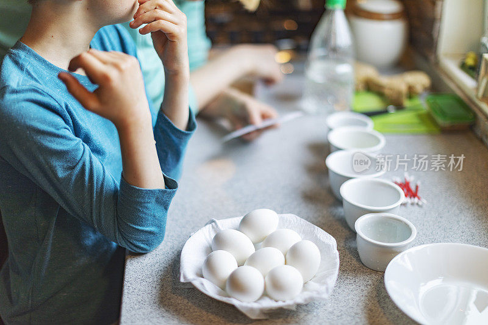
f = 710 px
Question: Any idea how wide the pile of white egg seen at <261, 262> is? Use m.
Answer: 0.156 m

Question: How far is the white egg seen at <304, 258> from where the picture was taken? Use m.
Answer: 0.981 m

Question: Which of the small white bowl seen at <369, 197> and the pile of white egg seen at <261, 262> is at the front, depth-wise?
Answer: the pile of white egg

